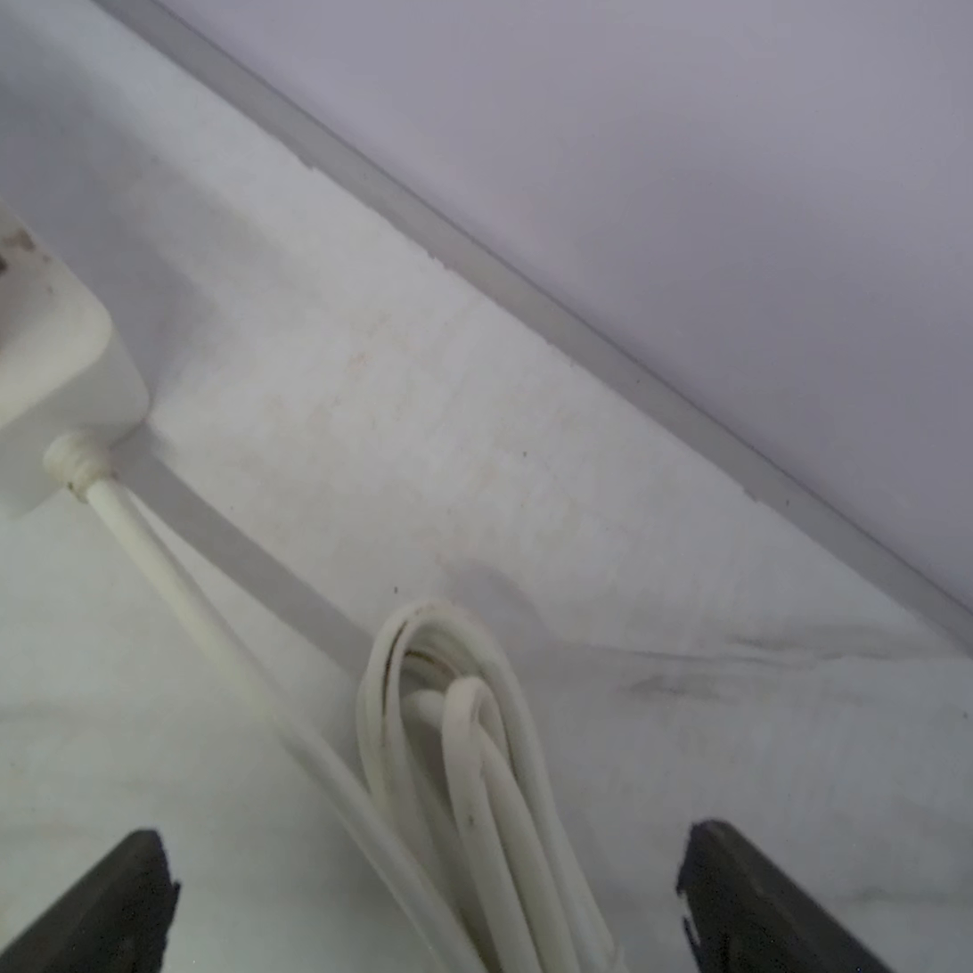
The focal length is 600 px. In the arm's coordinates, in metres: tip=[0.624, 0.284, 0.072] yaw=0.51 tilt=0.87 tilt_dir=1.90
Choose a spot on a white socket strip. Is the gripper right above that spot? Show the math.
White socket strip: pixel (33, 387)
Where the gripper would land: (389, 839)
Error right in the image: about -0.079 m
Error up in the image: about 0.078 m
Image right, in the arm's axes = (cos(yaw), sin(yaw)) = (cos(0.51), sin(0.51)) = (0.873, 0.488)
Image up, in the arm's axes = (-sin(yaw), cos(yaw)) = (-0.488, 0.873)
Move = error right * image right + error up * image up = -0.079 * (0.873, 0.488) + 0.078 * (-0.488, 0.873) = (-0.107, 0.030) m
Target = tip + move = (0.624, 0.284) + (-0.107, 0.030) = (0.517, 0.314) m
Length of the move = sqrt((-0.107)^2 + 0.030^2) = 0.111 m
Lined up (within 0.02 m)? 0.111 >= 0.02, so no
